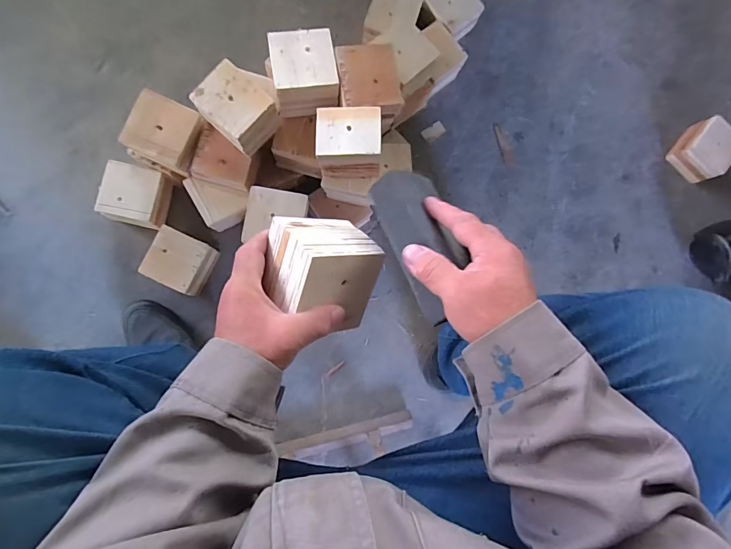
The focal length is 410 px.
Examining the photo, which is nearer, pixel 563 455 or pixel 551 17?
pixel 563 455

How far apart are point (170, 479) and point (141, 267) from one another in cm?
50.9

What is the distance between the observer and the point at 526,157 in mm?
857

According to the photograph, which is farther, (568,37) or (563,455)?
(568,37)

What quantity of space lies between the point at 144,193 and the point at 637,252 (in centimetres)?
97.8

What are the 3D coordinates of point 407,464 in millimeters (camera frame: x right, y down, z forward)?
(39, 179, 389)

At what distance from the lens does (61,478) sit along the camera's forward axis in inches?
12.31

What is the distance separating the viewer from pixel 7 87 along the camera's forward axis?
0.825 meters

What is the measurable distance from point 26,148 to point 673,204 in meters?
1.318

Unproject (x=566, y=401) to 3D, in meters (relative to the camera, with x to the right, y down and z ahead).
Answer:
(0.142, 0.089, 0.291)

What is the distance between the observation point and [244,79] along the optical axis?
595 millimetres

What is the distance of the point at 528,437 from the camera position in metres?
0.297

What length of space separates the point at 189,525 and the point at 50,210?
2.425ft

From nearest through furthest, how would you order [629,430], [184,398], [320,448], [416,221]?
[629,430], [184,398], [416,221], [320,448]

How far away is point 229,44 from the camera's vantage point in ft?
2.691

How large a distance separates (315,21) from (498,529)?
3.019 ft

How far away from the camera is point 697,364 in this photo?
0.327 metres

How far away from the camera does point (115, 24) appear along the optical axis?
33.41 inches

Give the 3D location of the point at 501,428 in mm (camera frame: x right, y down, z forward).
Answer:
(104, 117, 315)

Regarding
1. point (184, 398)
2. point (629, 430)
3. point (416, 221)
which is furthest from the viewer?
point (416, 221)

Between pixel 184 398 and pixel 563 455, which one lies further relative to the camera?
pixel 184 398

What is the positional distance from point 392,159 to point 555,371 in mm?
562

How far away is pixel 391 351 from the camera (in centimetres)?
80.4
